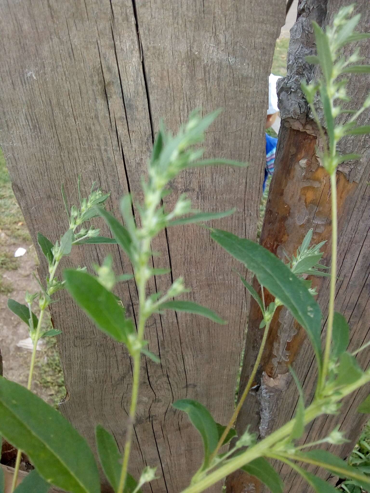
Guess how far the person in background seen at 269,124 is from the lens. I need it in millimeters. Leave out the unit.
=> 2206
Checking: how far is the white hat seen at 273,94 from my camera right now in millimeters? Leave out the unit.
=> 2279
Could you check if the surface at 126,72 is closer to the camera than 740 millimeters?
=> No
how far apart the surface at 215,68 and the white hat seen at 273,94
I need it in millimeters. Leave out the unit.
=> 1236
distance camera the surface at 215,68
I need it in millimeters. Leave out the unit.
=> 1110
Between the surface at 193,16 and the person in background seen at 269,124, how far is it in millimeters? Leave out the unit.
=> 1168
